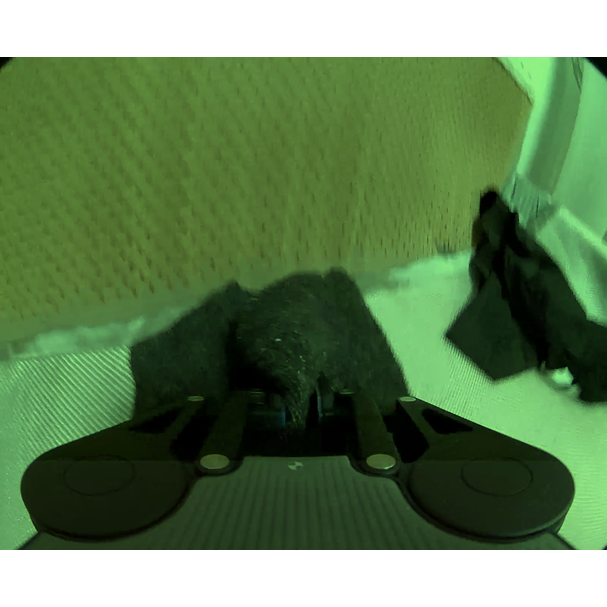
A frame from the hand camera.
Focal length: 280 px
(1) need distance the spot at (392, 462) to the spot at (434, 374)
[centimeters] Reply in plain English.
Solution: Around 18.7 cm.
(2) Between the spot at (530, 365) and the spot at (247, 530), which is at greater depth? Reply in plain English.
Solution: The spot at (530, 365), it's more distant.
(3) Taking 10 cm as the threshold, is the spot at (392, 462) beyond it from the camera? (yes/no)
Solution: no
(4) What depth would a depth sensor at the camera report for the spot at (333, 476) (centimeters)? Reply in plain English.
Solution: Depth: 5.9 cm.
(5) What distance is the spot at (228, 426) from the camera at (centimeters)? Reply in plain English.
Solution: 7.9 cm.
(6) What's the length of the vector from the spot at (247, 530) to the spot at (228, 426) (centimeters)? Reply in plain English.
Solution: About 4.0 cm, straight-line.
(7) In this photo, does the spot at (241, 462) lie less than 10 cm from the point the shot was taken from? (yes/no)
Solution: yes
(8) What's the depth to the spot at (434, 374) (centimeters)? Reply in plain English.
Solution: Estimated at 22.3 cm.
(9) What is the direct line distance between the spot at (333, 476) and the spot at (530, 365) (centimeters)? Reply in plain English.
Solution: About 32.0 cm, straight-line.
